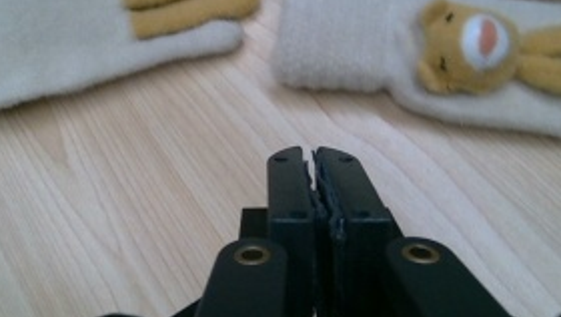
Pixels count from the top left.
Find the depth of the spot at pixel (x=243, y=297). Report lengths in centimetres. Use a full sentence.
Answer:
The z-distance from the camera to the spot at pixel (x=243, y=297) is 6.2cm.
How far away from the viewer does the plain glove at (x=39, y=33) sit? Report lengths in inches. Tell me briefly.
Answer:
The plain glove at (x=39, y=33) sits 7.5in from the camera.
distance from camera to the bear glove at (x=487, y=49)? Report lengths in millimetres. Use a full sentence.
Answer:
The bear glove at (x=487, y=49) lies at roughly 175mm from the camera.
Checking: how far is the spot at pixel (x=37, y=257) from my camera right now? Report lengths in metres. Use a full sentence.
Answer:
Relative to the camera, the spot at pixel (x=37, y=257) sits at a depth of 0.174m.
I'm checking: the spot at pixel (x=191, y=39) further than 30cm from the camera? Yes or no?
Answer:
No.
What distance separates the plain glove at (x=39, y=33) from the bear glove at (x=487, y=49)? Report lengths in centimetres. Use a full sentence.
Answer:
Taking depth into account, the plain glove at (x=39, y=33) and the bear glove at (x=487, y=49) are 19.2cm apart.
